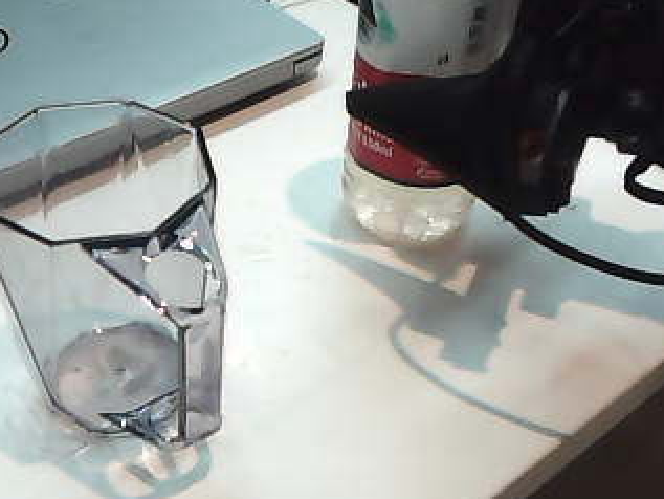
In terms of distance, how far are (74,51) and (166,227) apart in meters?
0.271

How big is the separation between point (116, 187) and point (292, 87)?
21.2cm

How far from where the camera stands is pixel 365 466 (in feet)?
1.140

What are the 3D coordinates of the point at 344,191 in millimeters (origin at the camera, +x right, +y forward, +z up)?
(6, 462, 27)

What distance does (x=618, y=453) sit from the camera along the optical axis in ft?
4.288

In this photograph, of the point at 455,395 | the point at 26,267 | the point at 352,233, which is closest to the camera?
the point at 26,267

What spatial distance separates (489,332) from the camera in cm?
40.6

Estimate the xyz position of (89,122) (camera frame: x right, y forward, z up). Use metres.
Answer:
(-0.086, 0.338, 0.045)

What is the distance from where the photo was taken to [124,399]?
1.056 ft

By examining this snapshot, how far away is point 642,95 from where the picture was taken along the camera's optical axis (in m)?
0.350

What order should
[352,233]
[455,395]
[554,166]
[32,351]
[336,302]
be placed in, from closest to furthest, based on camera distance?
[32,351]
[554,166]
[455,395]
[336,302]
[352,233]

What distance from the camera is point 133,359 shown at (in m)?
0.306

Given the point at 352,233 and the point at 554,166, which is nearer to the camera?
the point at 554,166

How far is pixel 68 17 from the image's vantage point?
545 millimetres

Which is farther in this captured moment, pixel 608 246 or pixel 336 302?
pixel 608 246

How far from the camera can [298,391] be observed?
373 mm

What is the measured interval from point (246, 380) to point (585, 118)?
161mm

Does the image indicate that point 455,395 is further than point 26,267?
Yes

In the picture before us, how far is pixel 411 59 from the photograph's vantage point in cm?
38.0

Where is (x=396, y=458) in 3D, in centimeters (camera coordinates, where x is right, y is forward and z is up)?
(2.4, 35.2, -7.8)

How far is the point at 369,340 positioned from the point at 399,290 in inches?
1.35

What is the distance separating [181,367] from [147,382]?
24 mm

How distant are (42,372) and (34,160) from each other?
74 millimetres
